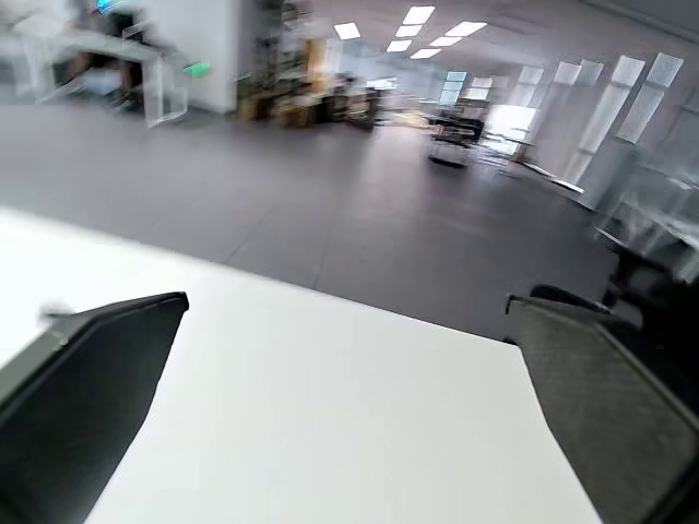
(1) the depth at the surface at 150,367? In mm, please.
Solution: 82mm.
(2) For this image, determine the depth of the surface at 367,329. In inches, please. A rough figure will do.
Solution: 16in.
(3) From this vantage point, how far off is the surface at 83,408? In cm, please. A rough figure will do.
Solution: 6cm.
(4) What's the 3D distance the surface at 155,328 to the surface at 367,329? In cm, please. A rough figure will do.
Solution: 34cm.
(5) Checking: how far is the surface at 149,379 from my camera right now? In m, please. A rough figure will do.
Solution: 0.08m.
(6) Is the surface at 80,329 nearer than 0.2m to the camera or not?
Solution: Yes.
